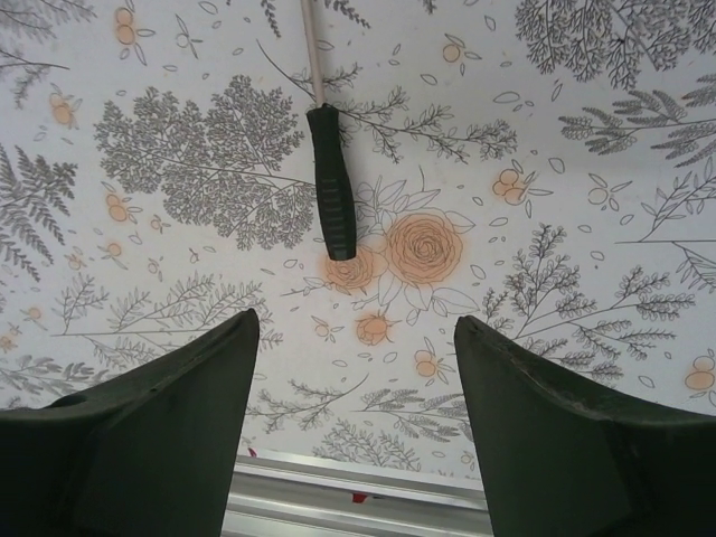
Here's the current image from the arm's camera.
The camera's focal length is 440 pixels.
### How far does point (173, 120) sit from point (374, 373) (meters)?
approx 0.179 m

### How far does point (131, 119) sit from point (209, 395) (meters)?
approx 0.194 m

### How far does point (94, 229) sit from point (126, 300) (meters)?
approx 0.048 m

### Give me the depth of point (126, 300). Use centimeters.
Estimated at 27.8 cm.

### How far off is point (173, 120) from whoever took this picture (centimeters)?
That's 23.1 cm.

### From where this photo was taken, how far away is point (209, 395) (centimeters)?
Looks like 10.2 cm.

